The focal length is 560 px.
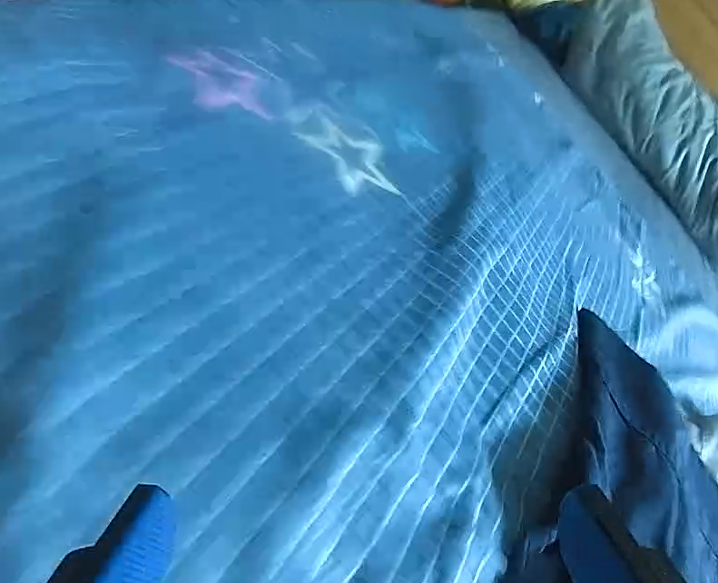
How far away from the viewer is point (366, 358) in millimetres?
241

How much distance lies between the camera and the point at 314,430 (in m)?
0.201

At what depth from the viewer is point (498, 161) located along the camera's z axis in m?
0.508

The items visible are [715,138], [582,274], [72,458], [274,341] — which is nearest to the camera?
[72,458]

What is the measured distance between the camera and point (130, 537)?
0.087m

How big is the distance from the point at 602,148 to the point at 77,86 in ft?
3.153

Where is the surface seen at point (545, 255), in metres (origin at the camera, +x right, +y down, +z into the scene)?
(0.155, -0.032, 0.447)

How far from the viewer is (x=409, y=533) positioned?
20.0 centimetres

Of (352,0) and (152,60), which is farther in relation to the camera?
(352,0)

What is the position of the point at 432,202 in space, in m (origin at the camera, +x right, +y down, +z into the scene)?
(0.049, -0.060, 0.371)

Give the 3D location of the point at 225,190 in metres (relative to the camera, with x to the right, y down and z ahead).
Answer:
(-0.061, -0.047, 0.250)

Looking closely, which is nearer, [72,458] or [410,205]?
[72,458]

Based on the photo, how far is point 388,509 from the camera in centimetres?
20.1

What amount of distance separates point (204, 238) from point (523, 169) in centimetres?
40.5

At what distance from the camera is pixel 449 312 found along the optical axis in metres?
0.305

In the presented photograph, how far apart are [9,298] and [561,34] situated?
1.360 metres

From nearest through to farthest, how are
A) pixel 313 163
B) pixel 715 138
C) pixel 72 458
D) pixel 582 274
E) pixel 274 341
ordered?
pixel 72 458 < pixel 274 341 < pixel 313 163 < pixel 582 274 < pixel 715 138

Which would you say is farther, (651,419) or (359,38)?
(359,38)

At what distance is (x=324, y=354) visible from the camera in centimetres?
22.8

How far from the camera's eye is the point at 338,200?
303mm

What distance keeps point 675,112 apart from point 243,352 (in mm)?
1263

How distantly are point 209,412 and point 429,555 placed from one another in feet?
0.334

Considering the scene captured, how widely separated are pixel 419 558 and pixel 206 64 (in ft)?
0.943
